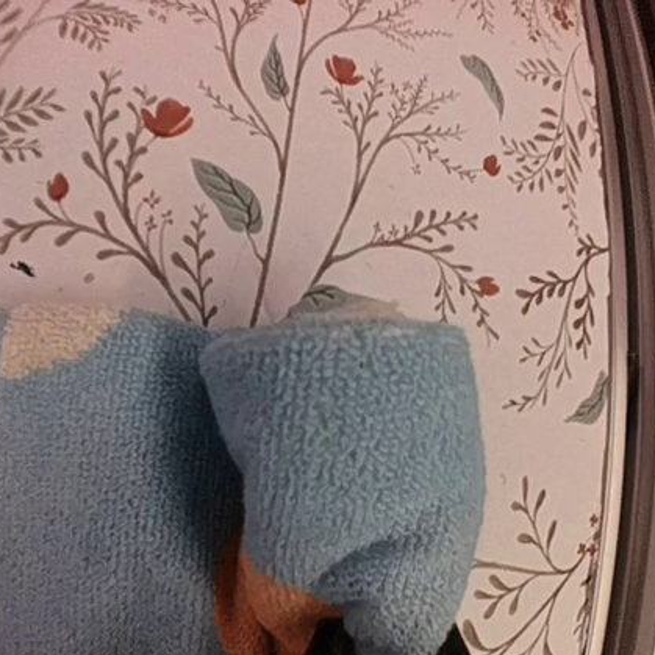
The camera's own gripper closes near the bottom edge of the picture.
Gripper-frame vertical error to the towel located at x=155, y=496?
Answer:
up: 2.8 cm
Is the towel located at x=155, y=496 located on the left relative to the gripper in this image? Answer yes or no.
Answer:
yes
